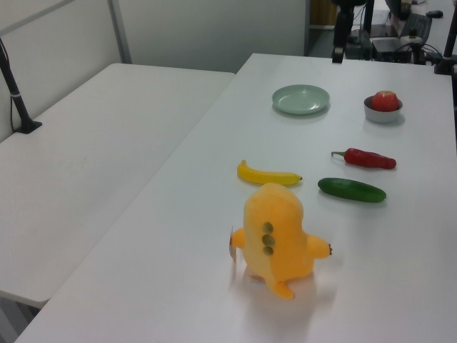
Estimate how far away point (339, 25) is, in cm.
88.8
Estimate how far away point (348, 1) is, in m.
0.890
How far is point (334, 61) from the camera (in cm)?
94.9
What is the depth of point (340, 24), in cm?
88.7
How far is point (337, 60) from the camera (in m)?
0.940
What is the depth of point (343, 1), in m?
0.893
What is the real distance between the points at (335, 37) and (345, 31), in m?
0.022
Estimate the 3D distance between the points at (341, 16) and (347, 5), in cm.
3.4
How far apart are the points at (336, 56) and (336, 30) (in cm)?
6.0
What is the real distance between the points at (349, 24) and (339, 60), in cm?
7.5
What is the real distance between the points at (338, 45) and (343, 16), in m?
0.059
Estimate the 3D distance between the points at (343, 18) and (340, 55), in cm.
7.9
